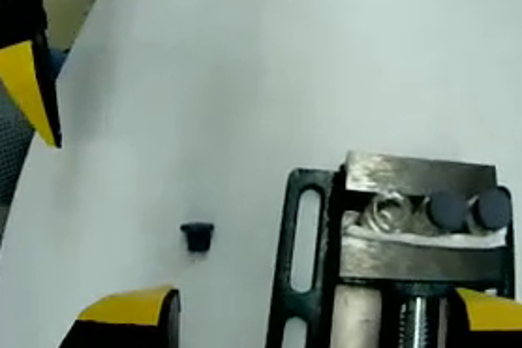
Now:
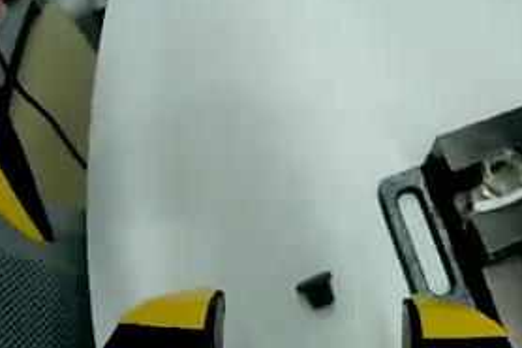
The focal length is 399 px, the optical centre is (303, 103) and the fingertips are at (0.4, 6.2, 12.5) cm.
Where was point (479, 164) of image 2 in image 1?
[373, 194]
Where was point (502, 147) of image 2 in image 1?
[395, 188]
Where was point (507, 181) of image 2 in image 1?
[393, 221]
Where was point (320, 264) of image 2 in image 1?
[211, 216]
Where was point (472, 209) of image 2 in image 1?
[347, 229]
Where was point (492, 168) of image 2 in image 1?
[382, 202]
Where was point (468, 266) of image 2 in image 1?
[328, 277]
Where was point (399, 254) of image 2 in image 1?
[280, 239]
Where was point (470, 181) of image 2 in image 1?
[358, 204]
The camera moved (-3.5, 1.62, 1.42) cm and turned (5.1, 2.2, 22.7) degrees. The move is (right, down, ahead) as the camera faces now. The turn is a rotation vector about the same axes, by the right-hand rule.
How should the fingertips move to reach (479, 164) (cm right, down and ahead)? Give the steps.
Match in image 1: (373, 194)
Lens distortion: too large to triangulate
Estimated depth ≈ 16.6 cm
Right of the camera ≈ 7.9 cm
Down from the camera ≈ 2.7 cm
From the fingertips = (right, down, depth) - fingertips = (7.9, 2.7, 16.6) - (0.4, 6.2, 12.5) = (7.5, -3.5, 4.1) cm
If I closed now, would that point be between the fingertips? no
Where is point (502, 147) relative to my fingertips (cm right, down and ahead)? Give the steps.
Match in image 1: (395, 188)
Lens distortion: too large to triangulate
Estimated depth ≈ 16.6 cm
Right of the camera ≈ 9.1 cm
Down from the camera ≈ 2.0 cm
From the fingertips = (right, down, depth) - fingertips = (9.1, 2.0, 16.6) - (0.4, 6.2, 12.5) = (8.7, -4.2, 4.1) cm
If I closed now, would that point be between the fingertips? no
